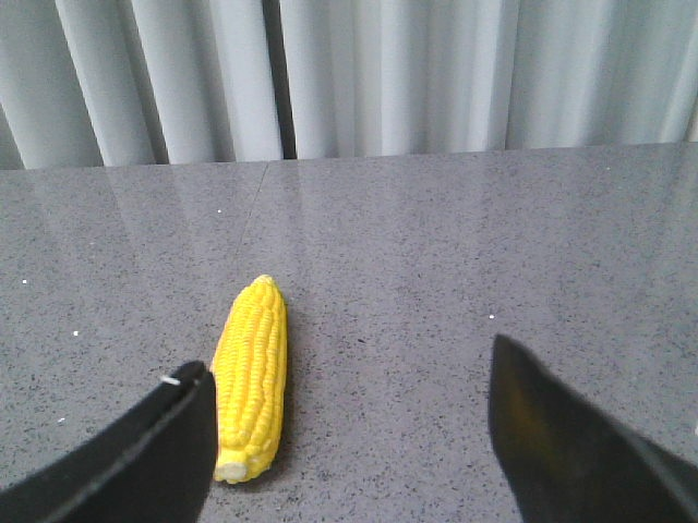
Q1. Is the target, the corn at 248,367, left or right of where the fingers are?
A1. Left.

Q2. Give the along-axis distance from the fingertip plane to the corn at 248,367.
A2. Approximately 18.3 cm.

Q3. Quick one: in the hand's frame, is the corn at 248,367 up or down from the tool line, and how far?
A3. 11.2 cm down.

